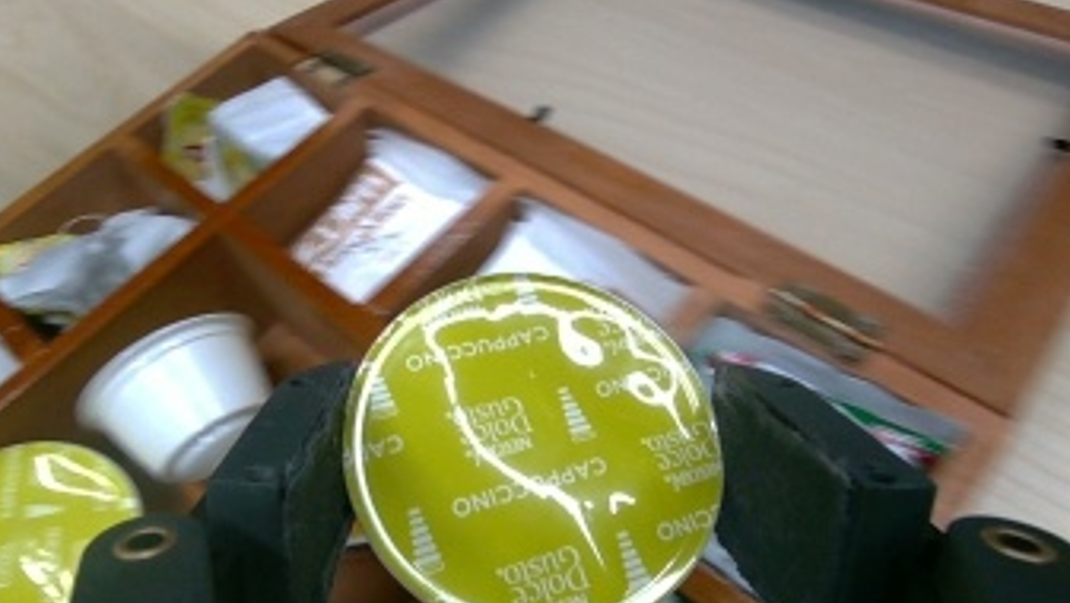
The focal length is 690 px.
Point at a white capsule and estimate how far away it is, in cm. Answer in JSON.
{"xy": [182, 404], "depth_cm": 18.1}
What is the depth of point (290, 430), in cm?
7.5
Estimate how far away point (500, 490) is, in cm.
8.2
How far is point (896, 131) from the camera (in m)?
0.247
